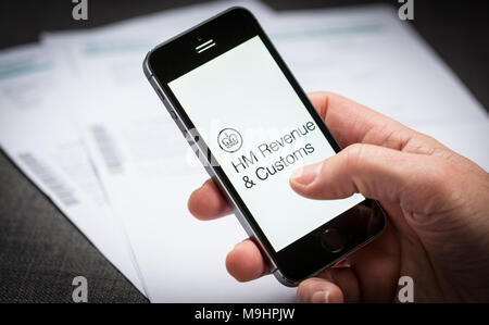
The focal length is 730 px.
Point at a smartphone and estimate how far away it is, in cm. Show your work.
Pixel: (259, 142)
Endpoints: (189, 29), (333, 264)
Span in pixels = √((333 - 189)² + (264 - 29)²) = 276 px
True span ≈ 12.2 cm
Distance = focal length · true span / span in pixels = 730 · 12.2 / 276 = 32.3 cm
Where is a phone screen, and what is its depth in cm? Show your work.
Pixel: (260, 138)
Endpoints: (216, 58), (310, 229)
Span in pixels = √((310 - 216)² + (229 - 58)²) = 195 px
True span ≈ 8.7 cm
Distance = focal length · true span / span in pixels = 730 · 8.7 / 195 = 32.6 cm
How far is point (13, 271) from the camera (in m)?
0.33
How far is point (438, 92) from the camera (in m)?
0.42
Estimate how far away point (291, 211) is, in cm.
32.0
